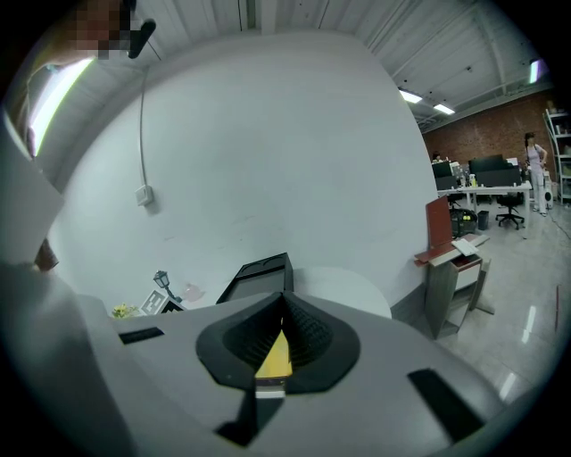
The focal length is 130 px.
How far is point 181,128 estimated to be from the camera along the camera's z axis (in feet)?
1.677

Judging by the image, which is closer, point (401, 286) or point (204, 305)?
point (204, 305)

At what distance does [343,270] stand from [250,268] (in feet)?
1.149

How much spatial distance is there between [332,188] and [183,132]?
842 millimetres

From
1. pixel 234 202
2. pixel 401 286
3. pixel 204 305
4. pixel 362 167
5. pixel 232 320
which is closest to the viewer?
pixel 232 320

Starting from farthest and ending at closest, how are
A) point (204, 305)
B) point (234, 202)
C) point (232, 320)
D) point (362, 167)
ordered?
point (362, 167) → point (234, 202) → point (204, 305) → point (232, 320)

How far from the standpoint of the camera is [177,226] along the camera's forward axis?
566 mm

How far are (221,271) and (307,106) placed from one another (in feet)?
3.222

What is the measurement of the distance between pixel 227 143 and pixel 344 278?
0.752 m

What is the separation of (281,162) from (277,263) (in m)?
0.460

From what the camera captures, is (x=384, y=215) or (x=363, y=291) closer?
(x=363, y=291)

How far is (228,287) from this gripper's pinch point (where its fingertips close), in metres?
0.373

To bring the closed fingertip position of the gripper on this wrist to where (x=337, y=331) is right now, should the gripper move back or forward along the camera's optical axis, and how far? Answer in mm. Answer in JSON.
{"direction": "back", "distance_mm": 54}

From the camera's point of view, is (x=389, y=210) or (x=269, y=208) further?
(x=389, y=210)

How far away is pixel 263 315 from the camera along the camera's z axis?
0.261ft

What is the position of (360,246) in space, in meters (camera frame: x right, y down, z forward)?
(0.420, 0.114, 0.703)

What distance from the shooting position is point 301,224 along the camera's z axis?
644mm

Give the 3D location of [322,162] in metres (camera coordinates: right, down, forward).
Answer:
(0.179, -0.321, 0.628)

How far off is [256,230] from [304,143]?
49.3cm

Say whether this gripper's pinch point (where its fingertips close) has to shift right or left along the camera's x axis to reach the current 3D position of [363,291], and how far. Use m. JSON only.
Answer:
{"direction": "right", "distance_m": 0.202}

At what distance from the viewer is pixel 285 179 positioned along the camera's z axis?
0.613 metres

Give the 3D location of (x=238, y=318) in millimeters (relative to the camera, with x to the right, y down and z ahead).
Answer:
(-27, 50, 63)

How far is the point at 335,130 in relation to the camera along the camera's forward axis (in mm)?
620

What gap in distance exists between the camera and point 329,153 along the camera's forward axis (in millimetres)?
628

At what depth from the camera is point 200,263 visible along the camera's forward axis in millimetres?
597

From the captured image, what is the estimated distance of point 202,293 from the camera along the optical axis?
0.551m

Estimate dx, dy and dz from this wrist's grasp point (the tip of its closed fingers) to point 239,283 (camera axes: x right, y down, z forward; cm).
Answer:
(-15.8, 14.5, 32.9)
